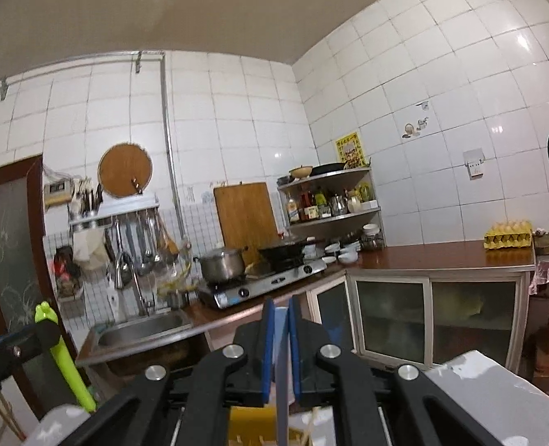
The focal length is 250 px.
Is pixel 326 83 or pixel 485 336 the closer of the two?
pixel 485 336

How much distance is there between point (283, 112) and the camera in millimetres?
2168

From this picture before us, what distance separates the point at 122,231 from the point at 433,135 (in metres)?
2.05

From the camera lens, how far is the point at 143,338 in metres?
0.91

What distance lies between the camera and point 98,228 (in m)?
1.17

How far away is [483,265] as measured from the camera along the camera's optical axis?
810 millimetres

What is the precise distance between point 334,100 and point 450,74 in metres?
1.07

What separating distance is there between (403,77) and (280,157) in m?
1.19

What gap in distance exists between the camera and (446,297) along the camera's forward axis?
979 millimetres

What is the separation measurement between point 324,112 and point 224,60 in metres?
1.03

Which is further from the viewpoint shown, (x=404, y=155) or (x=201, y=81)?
(x=201, y=81)

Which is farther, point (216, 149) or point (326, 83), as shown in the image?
point (326, 83)

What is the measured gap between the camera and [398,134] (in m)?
1.60

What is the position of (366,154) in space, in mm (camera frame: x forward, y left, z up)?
(1867, -720, 548)

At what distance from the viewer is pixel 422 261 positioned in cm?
117.5

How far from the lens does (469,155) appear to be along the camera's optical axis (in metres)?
1.19

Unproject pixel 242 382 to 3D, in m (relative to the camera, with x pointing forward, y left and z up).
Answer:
(0.063, 0.010, -0.047)

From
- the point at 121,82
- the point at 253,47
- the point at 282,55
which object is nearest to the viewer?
the point at 121,82

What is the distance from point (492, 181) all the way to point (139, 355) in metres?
2.09

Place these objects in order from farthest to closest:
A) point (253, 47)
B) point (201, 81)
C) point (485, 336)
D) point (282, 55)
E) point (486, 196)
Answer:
point (282, 55) → point (253, 47) → point (201, 81) → point (486, 196) → point (485, 336)

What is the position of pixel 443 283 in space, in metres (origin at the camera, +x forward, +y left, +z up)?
(0.981, -0.799, -0.277)

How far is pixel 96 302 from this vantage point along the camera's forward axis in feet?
3.92
